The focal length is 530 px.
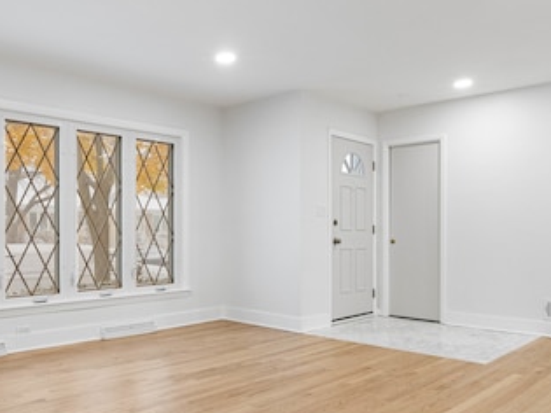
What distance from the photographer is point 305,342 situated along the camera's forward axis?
4904mm

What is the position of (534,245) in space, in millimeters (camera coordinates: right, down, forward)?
(2422, 392, 5587)

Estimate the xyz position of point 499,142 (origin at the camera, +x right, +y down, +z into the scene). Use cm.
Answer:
(218, -63, 582)

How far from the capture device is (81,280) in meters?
4.69

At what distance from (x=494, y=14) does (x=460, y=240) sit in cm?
278

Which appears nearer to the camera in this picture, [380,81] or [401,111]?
[380,81]

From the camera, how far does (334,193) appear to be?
600 centimetres

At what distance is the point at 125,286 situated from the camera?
5.03 m

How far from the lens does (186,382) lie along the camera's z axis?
11.3 feet

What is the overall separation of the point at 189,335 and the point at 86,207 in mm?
1586

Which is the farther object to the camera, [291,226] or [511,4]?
[291,226]

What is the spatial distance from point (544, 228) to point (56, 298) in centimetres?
462

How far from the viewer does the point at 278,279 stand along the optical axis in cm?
560

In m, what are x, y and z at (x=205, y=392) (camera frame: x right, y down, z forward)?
(-0.45, 1.17, 3.25)

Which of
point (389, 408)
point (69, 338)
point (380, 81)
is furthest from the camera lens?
point (380, 81)

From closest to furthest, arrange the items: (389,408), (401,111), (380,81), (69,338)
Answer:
(389,408), (69,338), (380,81), (401,111)

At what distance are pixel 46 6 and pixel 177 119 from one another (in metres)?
2.48

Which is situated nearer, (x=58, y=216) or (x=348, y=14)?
(x=348, y=14)

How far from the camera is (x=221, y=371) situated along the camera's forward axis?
148 inches

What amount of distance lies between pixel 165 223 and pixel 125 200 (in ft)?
2.04

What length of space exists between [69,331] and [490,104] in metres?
4.74

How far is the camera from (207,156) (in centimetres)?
594

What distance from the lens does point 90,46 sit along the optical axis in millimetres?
3922
